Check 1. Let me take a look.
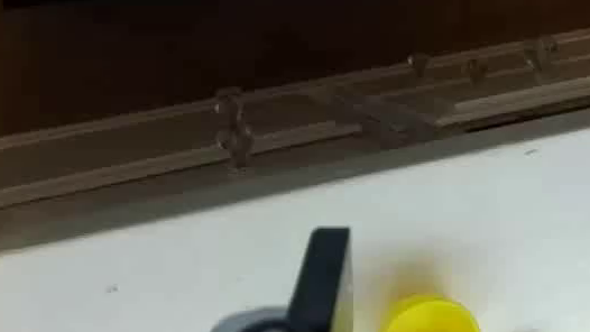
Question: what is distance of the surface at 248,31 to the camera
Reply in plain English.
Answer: In camera coordinates, the surface at 248,31 has a depth of 1.27m.

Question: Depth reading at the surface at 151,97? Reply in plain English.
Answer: The distance from the camera to the surface at 151,97 is 1.27m.

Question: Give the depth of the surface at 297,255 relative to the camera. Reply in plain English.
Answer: The z-distance from the camera to the surface at 297,255 is 0.47m.

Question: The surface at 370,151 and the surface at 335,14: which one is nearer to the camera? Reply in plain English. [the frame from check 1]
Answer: Of the surface at 370,151 and the surface at 335,14, nearest the camera position is the surface at 370,151.

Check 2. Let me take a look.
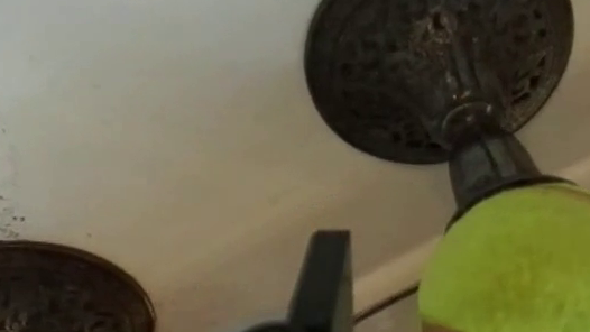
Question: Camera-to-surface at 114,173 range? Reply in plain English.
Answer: The distance between the lens and the surface at 114,173 is 0.30m.

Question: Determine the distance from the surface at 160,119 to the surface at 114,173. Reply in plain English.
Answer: The surface at 160,119 and the surface at 114,173 are 0.03m apart.

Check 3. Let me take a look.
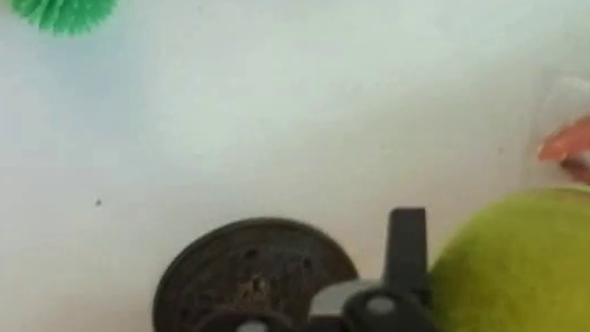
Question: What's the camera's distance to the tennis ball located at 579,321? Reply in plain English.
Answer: The picture puts the tennis ball located at 579,321 at a depth of 0.13m.

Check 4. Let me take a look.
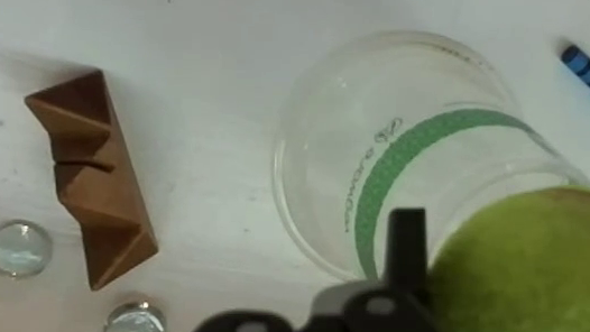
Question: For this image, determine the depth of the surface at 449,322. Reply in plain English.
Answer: From the viewpoint of this photo, the surface at 449,322 is 0.14m away.

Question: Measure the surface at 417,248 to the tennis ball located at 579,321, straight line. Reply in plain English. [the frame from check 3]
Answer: Between the surface at 417,248 and the tennis ball located at 579,321, the distance is 0.03m.

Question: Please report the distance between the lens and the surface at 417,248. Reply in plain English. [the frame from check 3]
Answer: The scene depth at the surface at 417,248 is 0.14m.

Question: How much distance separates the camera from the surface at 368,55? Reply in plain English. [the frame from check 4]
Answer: The distance from the camera to the surface at 368,55 is 0.28m.

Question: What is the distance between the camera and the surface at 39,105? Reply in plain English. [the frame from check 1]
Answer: The camera sees the surface at 39,105 at a depth of 1.26m.

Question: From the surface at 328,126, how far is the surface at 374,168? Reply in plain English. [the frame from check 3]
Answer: From the surface at 328,126 to the surface at 374,168 it is 0.03m.

